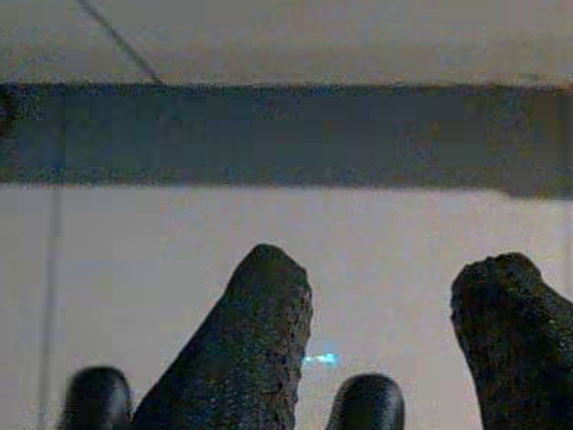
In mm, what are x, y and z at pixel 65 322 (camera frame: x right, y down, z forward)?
(-245, 120, 681)

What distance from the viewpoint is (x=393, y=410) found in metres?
0.568

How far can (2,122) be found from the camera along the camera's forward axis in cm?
71.2

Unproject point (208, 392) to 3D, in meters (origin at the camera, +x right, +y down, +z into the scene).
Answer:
(-0.008, 0.019, 0.065)

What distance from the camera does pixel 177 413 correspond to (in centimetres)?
6.3

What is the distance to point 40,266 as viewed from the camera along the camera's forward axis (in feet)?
2.266

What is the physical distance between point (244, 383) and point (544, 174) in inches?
24.92

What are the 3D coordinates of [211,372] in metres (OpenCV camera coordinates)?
(-0.008, 0.018, 0.067)

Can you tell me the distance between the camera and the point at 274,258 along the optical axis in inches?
3.80

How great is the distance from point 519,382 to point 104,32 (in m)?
0.537

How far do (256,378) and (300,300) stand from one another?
0.027m

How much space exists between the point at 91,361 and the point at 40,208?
0.602 ft

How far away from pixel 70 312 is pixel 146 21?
1.121ft

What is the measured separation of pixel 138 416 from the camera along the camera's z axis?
66mm

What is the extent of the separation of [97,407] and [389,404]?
0.283 meters

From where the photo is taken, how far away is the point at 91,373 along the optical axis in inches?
23.43

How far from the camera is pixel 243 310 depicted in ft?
0.258

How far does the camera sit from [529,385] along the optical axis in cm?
7.1
